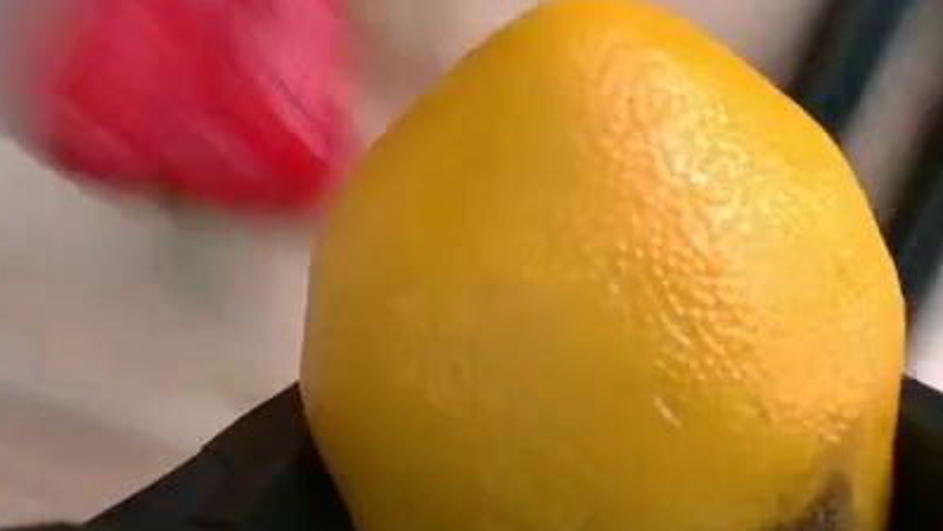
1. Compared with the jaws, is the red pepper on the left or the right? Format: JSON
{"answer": "left"}
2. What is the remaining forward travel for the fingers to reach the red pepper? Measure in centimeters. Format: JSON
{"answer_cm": 5.2}
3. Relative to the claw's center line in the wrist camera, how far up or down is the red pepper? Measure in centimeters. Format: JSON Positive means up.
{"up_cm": 4.2}
